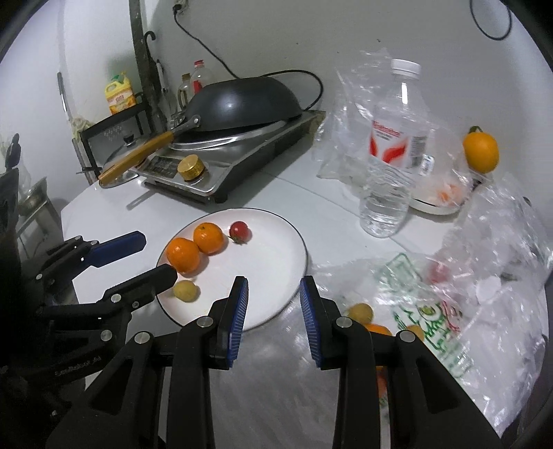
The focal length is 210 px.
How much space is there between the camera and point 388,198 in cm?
22.9

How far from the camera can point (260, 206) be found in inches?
13.68

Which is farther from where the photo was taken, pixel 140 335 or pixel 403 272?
pixel 403 272

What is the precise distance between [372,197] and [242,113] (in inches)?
11.76

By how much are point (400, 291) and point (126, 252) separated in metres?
0.274

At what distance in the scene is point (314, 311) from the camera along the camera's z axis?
88mm

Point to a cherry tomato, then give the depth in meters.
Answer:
(239, 231), 0.265 meters

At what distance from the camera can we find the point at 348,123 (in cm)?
28.3

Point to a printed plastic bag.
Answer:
[432, 311]

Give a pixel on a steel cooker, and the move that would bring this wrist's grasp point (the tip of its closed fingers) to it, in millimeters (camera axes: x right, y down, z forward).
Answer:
(221, 165), offset (-79, -125, 174)

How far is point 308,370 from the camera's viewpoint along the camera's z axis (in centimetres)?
15.8

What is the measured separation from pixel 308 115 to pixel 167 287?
0.510 meters

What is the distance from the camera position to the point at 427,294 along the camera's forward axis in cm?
17.6

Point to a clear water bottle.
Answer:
(394, 148)

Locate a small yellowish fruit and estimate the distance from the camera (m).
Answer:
(186, 290), 0.209 m

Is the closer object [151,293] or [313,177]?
[151,293]

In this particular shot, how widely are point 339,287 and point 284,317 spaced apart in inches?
2.53

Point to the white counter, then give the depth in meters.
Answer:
(311, 210), 0.327 meters

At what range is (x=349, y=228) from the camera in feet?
0.952

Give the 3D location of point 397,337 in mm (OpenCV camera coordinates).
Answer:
(49, 44, 65)

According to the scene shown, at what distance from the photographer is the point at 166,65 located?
70.6 centimetres

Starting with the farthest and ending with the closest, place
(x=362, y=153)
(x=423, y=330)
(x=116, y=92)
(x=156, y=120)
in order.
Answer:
(x=156, y=120)
(x=116, y=92)
(x=362, y=153)
(x=423, y=330)

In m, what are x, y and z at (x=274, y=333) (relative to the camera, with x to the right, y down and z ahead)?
(0.001, 0.105, 0.188)
